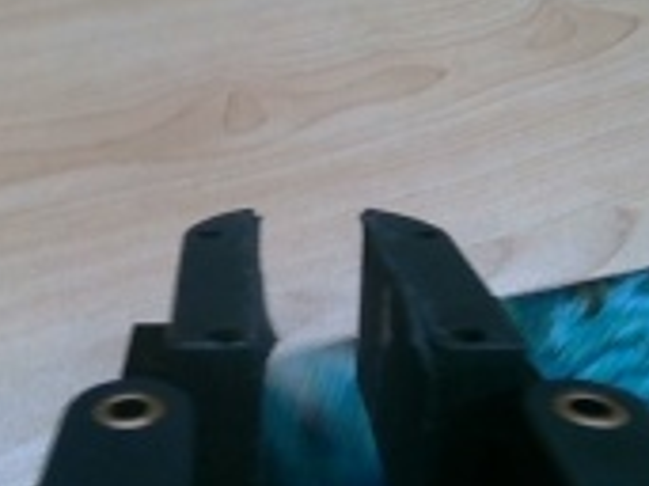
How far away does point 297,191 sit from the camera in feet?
0.650

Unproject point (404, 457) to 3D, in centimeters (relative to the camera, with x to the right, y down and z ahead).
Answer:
(0.8, 2.2, 8.7)

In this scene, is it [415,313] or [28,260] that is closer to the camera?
[415,313]

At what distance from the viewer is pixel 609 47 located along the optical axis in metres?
0.245

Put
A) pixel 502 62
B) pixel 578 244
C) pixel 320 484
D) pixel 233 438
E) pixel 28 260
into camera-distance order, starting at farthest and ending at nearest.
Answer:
pixel 502 62
pixel 578 244
pixel 28 260
pixel 320 484
pixel 233 438

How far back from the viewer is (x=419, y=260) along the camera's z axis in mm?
97

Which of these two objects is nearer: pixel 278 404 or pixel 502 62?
pixel 278 404

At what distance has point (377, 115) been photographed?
0.216 meters

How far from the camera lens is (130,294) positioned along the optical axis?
0.175 metres

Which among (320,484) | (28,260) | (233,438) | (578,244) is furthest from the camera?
(578,244)

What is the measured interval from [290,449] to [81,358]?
0.047 metres

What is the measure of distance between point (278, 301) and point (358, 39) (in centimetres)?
9.0

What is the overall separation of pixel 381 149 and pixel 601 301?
6.2cm

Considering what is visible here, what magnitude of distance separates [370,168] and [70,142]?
7.4 cm

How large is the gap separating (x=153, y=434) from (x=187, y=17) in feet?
0.598

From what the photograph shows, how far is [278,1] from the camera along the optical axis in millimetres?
238

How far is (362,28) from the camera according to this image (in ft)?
0.773

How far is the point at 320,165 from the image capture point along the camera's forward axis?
204mm

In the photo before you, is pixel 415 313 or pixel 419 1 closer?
pixel 415 313

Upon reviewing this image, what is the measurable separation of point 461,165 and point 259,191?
0.169 feet

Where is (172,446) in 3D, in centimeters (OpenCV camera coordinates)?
(-1.2, 1.6, 6.5)

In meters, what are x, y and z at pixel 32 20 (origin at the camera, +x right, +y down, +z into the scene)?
(-0.081, -0.062, 0.220)

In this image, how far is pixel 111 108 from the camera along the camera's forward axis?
0.205 metres
